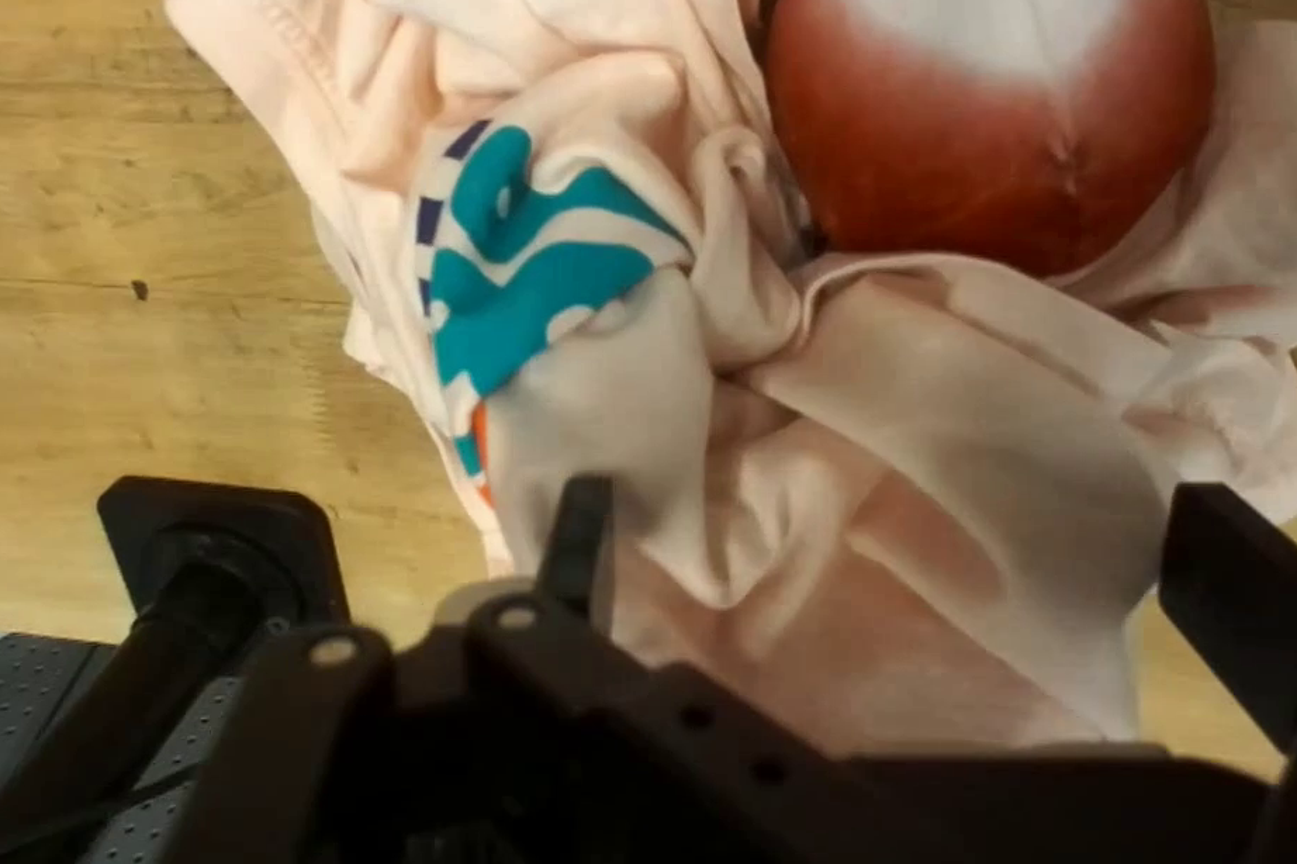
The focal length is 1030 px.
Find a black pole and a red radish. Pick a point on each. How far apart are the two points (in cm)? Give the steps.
Black pole: pixel (90, 757), depth ≈ 27.6 cm
Red radish: pixel (991, 35), depth ≈ 16.9 cm
Gap across the image ≈ 26.3 cm
Depth gap = 27.6 - 16.9 = 10.7 cm
Straight-line distance = sqrt(gap across the image^2 + depth gap^2) = sqrt(26.3^2 + 10.7^2) = 28.4 cm
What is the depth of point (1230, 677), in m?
0.14
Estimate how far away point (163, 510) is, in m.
0.33
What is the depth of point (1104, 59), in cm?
16.9
